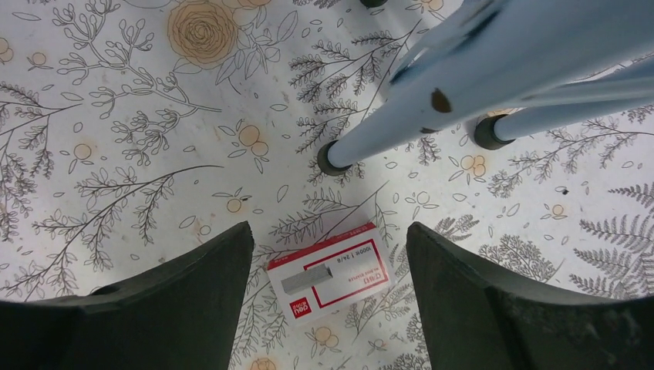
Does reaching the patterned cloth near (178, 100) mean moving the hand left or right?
Left
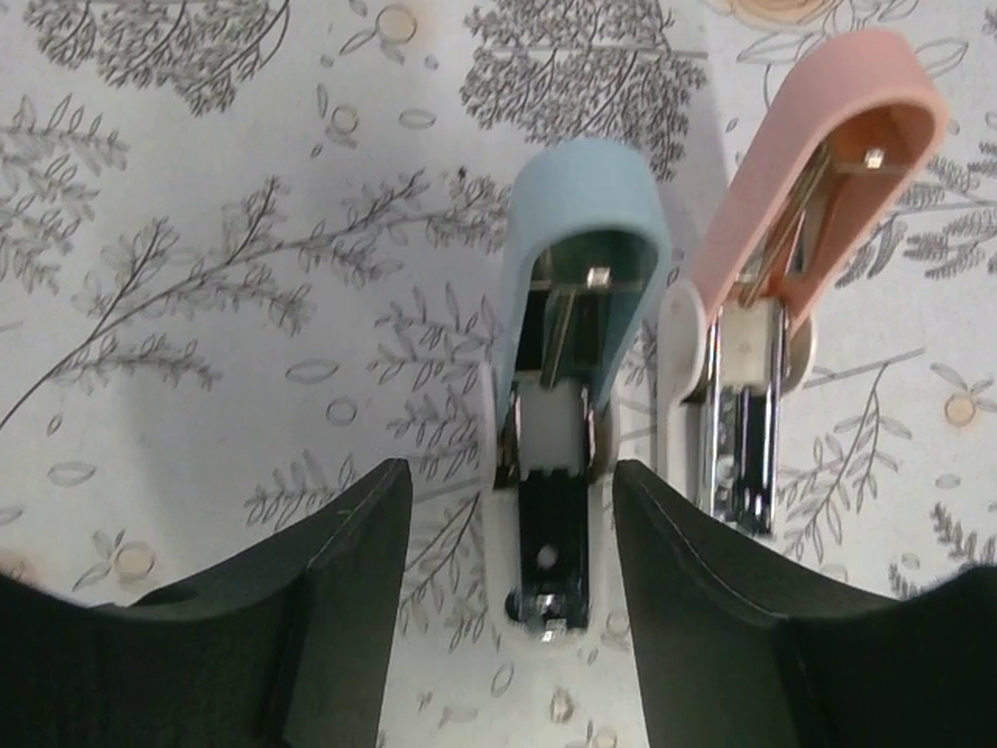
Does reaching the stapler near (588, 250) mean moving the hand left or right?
Right
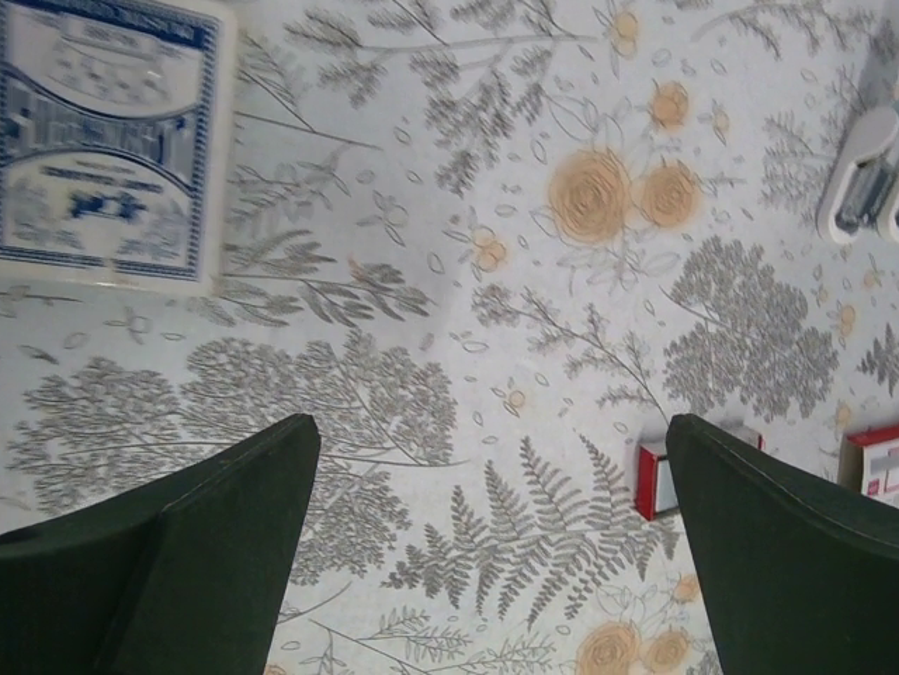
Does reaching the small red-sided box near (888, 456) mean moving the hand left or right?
Right
